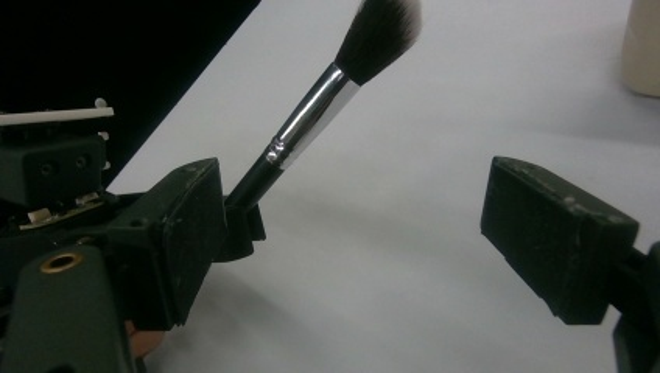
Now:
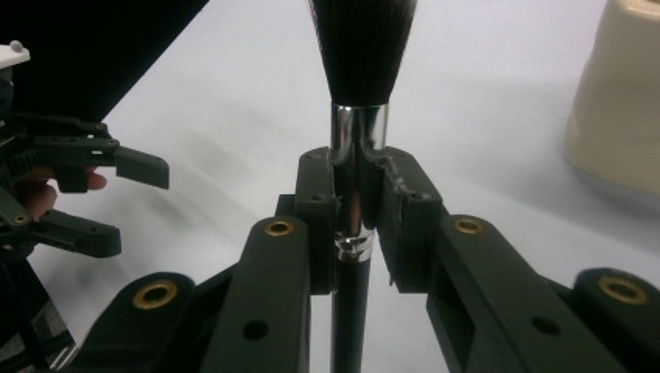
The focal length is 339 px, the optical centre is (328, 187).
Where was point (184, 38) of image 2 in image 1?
[211, 70]
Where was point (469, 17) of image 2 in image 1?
out of view
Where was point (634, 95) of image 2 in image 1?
out of view
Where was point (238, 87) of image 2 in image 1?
[270, 99]
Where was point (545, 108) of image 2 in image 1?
[588, 54]
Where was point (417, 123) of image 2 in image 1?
[458, 93]
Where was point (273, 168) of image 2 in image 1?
[316, 159]
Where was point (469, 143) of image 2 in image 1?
[516, 99]
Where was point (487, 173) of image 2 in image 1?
[542, 120]
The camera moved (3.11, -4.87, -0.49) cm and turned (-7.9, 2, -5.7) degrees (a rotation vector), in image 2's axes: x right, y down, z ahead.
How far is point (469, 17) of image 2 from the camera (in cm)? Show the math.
Same point in image 1: out of view, so can't triangulate
Estimated depth ≈ 28.2 cm
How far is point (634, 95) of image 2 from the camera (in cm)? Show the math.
Same point in image 1: out of view, so can't triangulate
Estimated depth ≈ 12.9 cm
